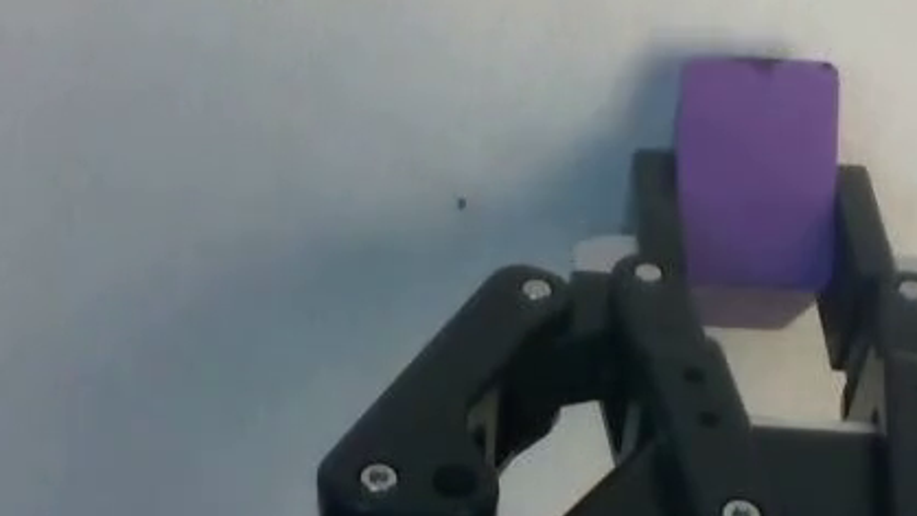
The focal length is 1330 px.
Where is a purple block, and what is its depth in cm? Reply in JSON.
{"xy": [758, 119], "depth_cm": 23.6}
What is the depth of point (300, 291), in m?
0.287
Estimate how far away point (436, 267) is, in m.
0.283
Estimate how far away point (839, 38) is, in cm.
25.3
